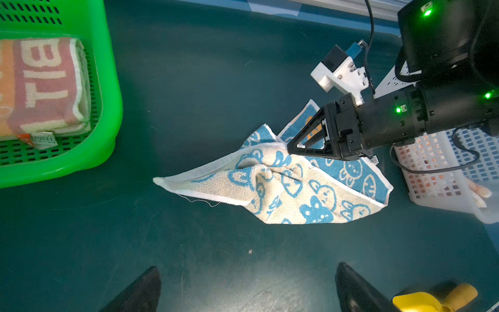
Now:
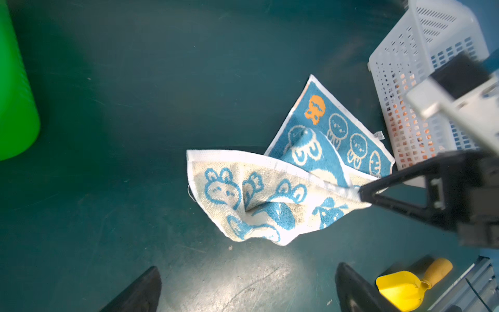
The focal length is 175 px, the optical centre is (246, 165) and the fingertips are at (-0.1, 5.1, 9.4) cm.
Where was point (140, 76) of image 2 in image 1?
[183, 108]
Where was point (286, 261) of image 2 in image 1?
[301, 270]
